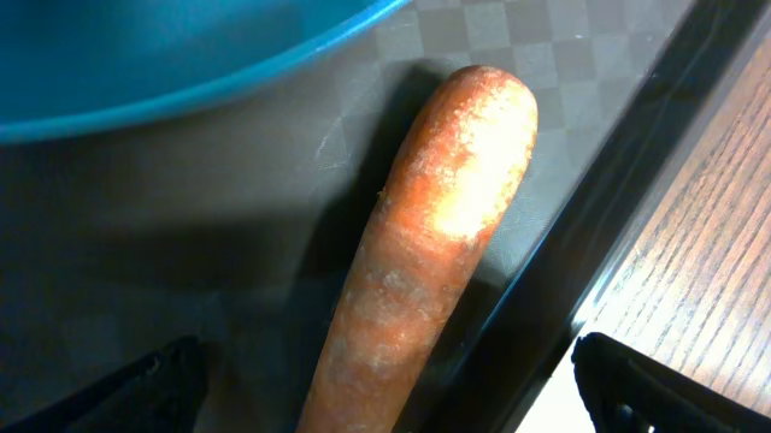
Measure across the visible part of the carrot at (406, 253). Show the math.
Actual size ≈ 2.5 cm
Edge pixels: (364, 233), (466, 283)
Size in pixels = √((466 - 364)² + (283 - 233)²) = 114 px
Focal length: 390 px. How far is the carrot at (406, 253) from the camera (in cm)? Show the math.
Depth = focal length × actual size / size in pixels = 390 × 2.5 / 114 = 8.6 cm
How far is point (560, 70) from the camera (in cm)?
11.1
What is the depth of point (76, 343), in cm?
9.2
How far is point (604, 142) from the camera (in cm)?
11.4
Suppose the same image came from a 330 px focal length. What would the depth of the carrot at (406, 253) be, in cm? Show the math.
Depth = focal length × actual size / size in pixels = 330 × 2.5 / 114 = 7.2 cm
